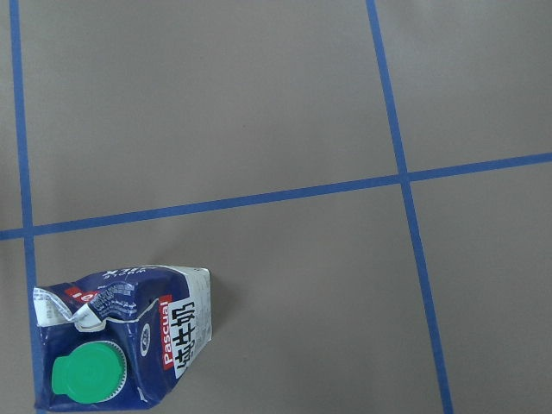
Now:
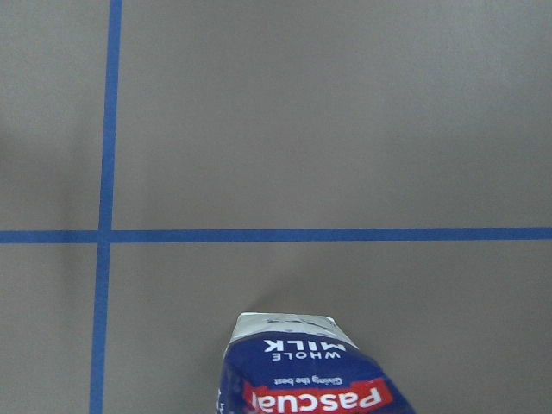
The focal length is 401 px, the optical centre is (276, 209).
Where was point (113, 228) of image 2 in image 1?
[34, 224]
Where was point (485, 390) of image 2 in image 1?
[328, 306]
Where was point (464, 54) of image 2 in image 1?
[288, 56]
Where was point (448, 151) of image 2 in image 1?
[283, 132]
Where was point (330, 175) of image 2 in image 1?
[195, 162]
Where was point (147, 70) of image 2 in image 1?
[46, 102]
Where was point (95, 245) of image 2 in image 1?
[22, 239]
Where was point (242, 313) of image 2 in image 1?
hidden
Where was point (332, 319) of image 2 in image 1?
[206, 269]
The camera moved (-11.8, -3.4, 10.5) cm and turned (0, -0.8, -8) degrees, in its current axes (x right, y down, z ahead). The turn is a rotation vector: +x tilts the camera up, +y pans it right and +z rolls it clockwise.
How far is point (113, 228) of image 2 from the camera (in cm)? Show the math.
In image 1: (34, 224)
Lens distortion: small
With the camera's turn undone = (34, 224) rotated by (0, 0.8, 8) degrees = (42, 191)
Disparity in x = 42 − 113 = -71 px
Pixels from centre = 42 − 276 = -234 px
Depth = (focal length × move right − pixels from centre × move ahead) ÷ disparity = (401 × (-11.8) − (-234) × 10.5) ÷ (-71) = (-4731.8 − (-2457)) ÷ (-71) = -2274.8 ÷ (-71) = 32.0 cm
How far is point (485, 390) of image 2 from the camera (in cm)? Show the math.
In image 1: (328, 306)
Lens distortion: small
With the camera's turn undone = (328, 306) rotated by (0, 0.8, 8) degrees = (320, 313)
Disparity in x = 320 − 485 = -165 px
Pixels from centre = 320 − 276 = 44 px
Depth = (focal length × move right − pixels from centre × move ahead) ÷ disparity = (401 × (-11.8) − 44 × 10.5) ÷ (-165) = (-4731.8 − 462) ÷ (-165) = -5193.8 ÷ (-165) = 31.5 cm
